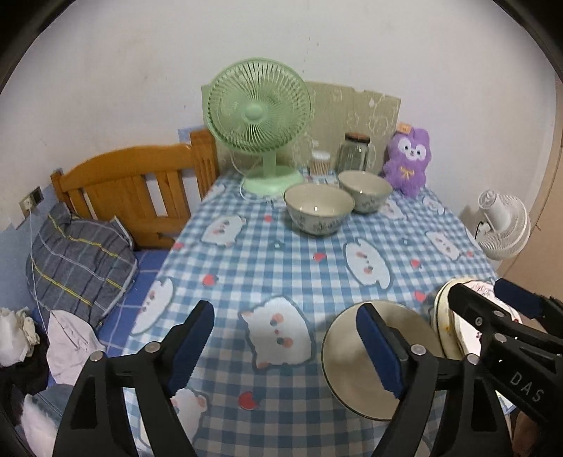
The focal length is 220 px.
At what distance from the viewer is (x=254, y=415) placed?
17.5 cm

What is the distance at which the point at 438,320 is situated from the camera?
0.701ft

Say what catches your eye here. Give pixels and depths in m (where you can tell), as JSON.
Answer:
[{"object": "wide beige bowl", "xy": [347, 355]}, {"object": "small swab tub", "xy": [320, 163], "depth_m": 0.562}, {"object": "green fan", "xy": [256, 116], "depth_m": 0.353}, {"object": "wooden headboard", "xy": [133, 190], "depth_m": 0.661}, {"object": "purple plush", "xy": [406, 158], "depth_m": 0.508}, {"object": "glass jar", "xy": [353, 152]}]

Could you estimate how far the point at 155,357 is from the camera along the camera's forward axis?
0.061 meters

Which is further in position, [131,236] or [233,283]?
[131,236]

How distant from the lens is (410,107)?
1.585ft

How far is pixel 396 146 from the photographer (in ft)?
1.721

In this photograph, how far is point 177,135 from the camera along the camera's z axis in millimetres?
565

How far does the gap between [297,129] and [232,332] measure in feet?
1.277

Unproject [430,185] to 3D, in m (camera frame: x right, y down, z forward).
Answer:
(0.546, -0.226, 0.652)

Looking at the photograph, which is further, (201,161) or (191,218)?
(201,161)

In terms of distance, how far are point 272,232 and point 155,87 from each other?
1.972 feet

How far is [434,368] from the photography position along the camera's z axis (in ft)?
0.179

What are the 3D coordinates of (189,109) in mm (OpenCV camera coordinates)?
(-284, -410, 513)

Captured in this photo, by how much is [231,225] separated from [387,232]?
12.53 inches

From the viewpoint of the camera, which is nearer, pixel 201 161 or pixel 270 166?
pixel 270 166

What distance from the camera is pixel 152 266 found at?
0.715 m

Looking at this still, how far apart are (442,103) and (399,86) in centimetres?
17.5
